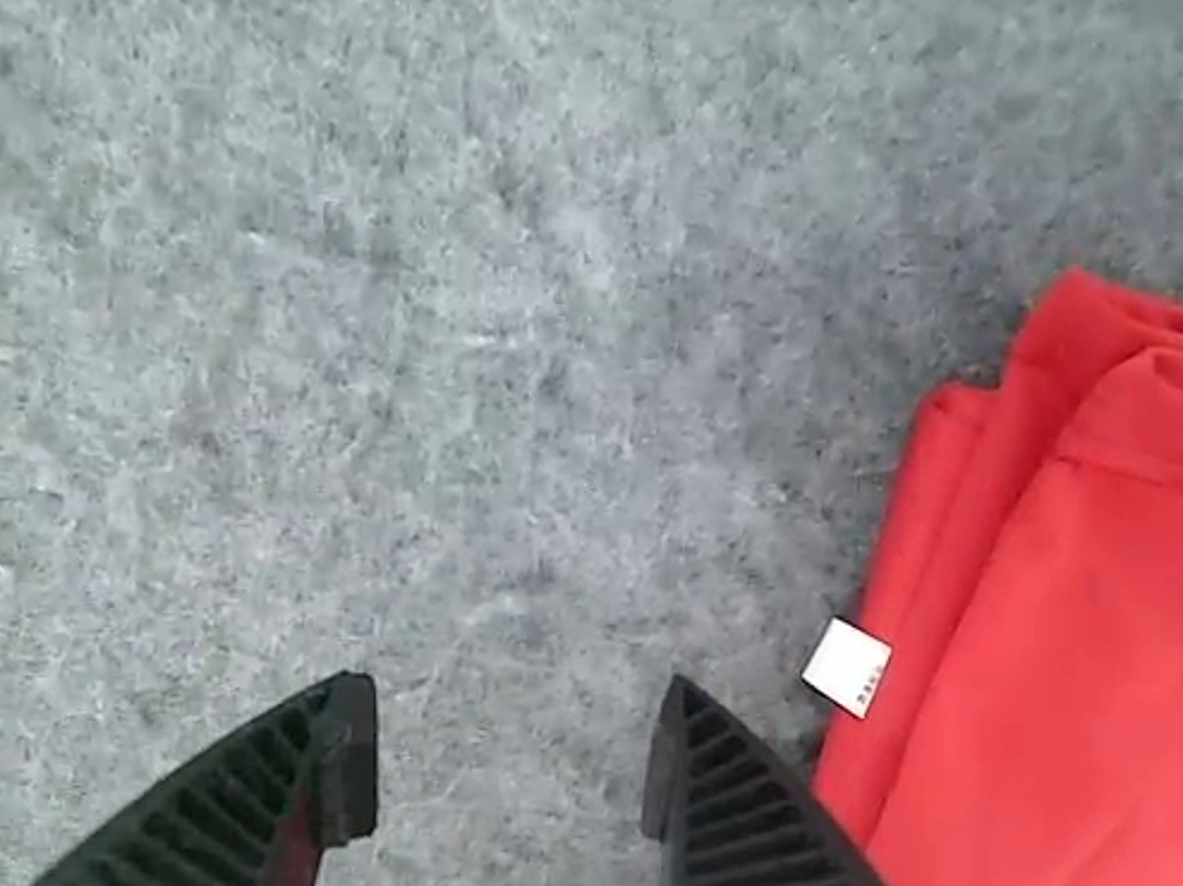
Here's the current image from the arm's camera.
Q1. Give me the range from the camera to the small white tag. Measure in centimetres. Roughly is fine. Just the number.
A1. 21

